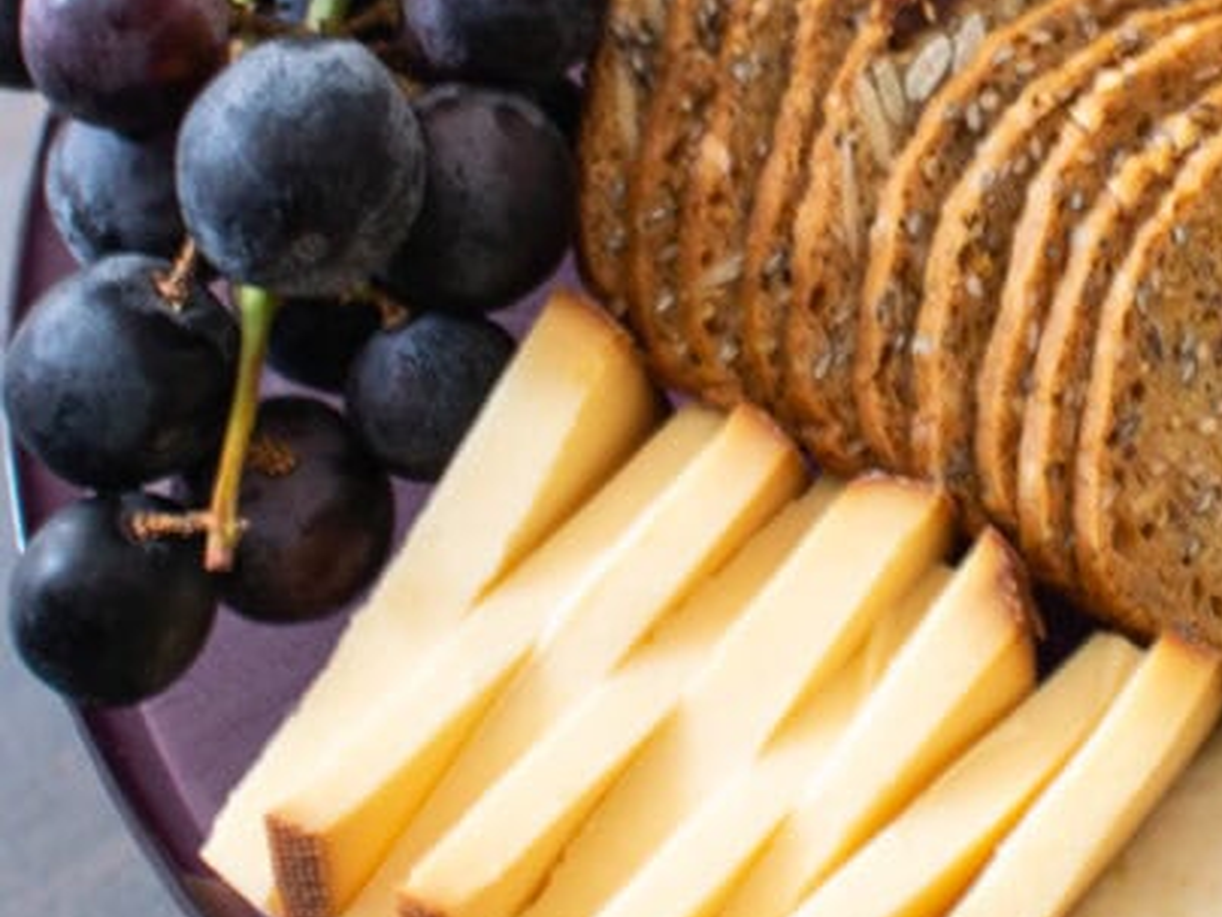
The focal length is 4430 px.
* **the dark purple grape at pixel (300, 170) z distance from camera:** 41.7 cm.
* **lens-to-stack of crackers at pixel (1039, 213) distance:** 44.2 cm.
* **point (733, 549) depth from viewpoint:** 43.8 cm.
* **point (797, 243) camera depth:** 44.8 cm.
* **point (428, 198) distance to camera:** 43.8 cm.
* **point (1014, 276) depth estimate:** 44.2 cm.
